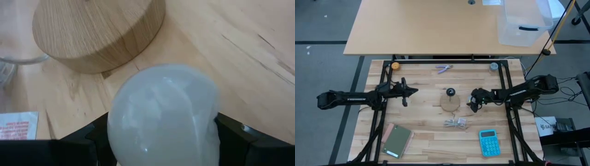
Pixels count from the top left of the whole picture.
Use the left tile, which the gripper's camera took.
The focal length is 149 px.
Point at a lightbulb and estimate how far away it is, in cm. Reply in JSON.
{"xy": [162, 114], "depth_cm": 6.9}
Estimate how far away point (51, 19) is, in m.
0.161
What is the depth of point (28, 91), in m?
0.171
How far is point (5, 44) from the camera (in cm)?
20.1
